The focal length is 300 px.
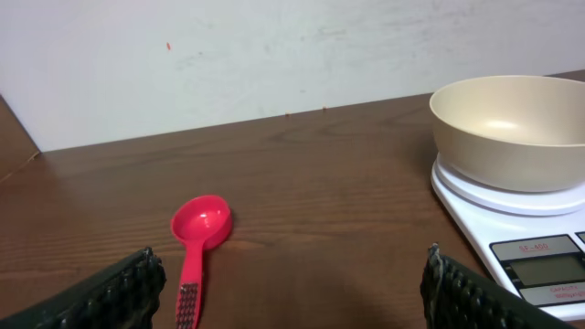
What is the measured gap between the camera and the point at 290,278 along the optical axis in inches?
11.08

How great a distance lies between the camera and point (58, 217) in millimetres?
426

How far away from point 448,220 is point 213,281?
24.9 cm

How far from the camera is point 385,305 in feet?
0.80

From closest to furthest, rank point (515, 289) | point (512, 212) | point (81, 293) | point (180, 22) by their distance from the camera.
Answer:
point (81, 293) < point (515, 289) < point (512, 212) < point (180, 22)

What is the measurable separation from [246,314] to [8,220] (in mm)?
429

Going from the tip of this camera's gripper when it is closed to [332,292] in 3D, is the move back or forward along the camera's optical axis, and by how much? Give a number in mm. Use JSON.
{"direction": "forward", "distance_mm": 167}

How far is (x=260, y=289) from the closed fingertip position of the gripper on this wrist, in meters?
0.20

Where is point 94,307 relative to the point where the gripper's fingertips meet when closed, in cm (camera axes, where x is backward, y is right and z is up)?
(2.9, -4.4, 0.1)

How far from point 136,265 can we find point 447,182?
1.019 ft

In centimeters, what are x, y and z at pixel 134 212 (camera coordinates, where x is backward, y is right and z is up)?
(-40.8, -22.1, -6.5)

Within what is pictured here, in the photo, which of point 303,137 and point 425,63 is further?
point 425,63

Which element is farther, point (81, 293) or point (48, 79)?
point (48, 79)

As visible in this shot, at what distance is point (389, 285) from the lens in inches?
10.18

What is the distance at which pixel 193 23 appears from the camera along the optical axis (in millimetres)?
518

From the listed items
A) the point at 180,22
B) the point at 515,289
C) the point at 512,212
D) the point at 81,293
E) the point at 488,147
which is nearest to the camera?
the point at 81,293

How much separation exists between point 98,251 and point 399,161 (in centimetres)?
40.2

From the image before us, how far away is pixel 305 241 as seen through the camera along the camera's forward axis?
12.44 inches

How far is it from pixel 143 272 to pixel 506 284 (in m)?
0.26

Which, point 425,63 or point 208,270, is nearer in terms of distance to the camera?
point 208,270

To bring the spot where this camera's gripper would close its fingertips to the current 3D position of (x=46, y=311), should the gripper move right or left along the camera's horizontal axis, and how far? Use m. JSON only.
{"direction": "left", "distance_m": 0.048}

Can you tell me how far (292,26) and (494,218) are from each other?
1.424 ft

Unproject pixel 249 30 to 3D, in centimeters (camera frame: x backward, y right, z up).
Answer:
(-52.8, -8.0, 24.0)

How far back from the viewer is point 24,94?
22.55 inches

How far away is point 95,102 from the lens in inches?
23.11

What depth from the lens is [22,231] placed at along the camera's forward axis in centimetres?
41.0

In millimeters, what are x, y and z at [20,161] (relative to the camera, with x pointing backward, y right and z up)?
(-596, -556, 8)
